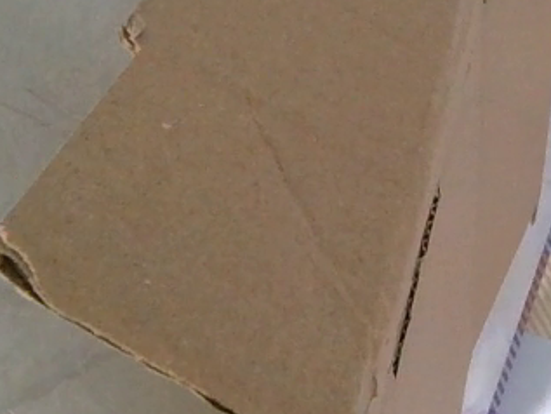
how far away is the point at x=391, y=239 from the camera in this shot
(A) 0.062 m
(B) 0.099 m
B

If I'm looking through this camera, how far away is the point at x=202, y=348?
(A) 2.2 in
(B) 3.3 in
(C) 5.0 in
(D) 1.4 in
B

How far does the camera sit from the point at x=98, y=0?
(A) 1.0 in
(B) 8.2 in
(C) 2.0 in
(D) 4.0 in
B

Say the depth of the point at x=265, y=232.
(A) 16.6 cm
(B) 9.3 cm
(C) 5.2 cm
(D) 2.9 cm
B

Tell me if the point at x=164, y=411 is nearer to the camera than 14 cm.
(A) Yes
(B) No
B

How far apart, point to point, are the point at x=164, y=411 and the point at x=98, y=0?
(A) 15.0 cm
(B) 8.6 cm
A

